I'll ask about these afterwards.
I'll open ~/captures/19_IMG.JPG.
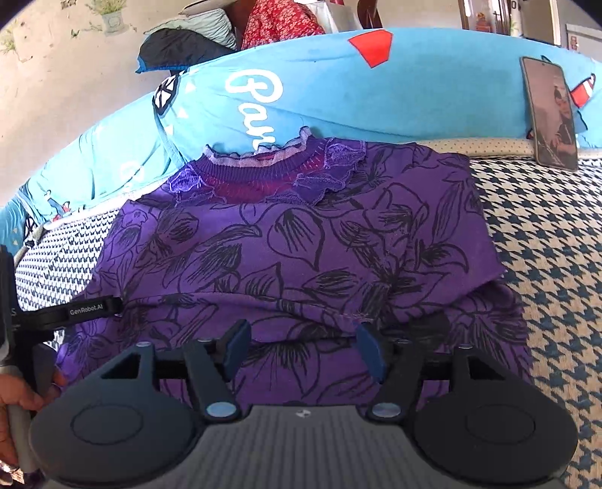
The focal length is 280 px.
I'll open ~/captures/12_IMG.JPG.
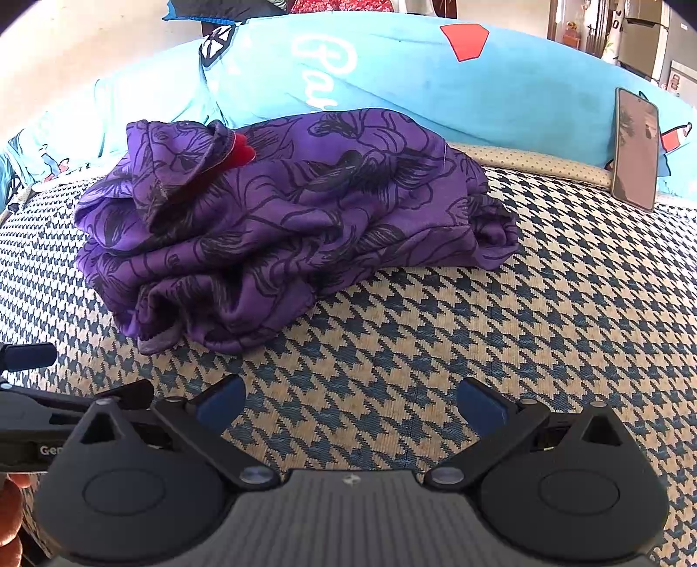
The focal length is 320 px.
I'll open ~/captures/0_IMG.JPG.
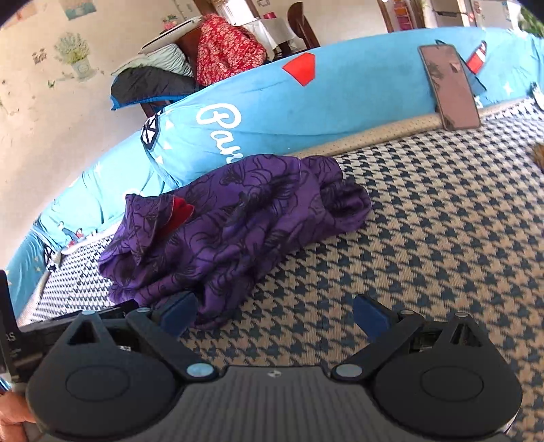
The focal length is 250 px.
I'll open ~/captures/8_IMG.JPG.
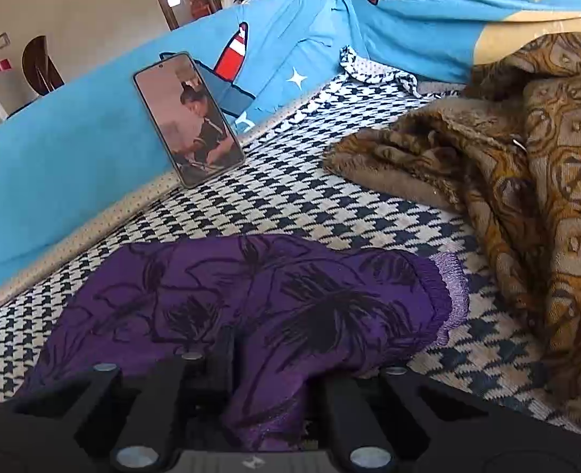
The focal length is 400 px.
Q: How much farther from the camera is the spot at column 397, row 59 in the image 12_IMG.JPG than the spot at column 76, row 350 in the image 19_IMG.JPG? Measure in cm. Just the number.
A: 7.1
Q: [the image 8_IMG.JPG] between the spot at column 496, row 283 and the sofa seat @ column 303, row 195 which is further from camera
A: sofa seat @ column 303, row 195
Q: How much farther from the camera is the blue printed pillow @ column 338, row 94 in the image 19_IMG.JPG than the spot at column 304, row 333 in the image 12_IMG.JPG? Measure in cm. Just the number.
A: 9.9
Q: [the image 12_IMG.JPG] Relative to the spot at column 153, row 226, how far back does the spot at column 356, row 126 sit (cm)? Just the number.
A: 3.1
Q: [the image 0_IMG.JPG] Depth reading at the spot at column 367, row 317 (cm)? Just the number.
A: 11.3
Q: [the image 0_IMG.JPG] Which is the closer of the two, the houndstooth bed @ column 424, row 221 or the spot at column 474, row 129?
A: houndstooth bed @ column 424, row 221
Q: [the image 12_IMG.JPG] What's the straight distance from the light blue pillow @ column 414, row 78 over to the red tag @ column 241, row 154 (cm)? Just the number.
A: 25.0
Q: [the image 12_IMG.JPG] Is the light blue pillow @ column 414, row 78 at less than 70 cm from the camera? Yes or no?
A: Yes
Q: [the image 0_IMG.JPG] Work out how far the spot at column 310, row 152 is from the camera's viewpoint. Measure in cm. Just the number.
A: 40.7
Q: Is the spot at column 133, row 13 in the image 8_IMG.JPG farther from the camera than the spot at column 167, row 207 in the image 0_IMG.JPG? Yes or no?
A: Yes
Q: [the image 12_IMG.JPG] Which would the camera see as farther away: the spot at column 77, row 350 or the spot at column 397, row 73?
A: spot at column 397, row 73
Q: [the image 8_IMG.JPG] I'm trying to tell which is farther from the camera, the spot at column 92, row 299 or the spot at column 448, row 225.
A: spot at column 448, row 225
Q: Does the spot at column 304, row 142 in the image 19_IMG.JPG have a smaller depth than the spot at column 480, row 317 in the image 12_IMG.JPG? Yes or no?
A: No
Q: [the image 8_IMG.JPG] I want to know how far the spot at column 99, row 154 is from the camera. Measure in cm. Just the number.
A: 41.9
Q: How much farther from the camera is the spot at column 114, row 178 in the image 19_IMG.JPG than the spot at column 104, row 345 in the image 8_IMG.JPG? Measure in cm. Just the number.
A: 29.5
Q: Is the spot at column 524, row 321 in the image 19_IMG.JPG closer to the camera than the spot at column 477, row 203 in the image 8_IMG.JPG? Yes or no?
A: Yes
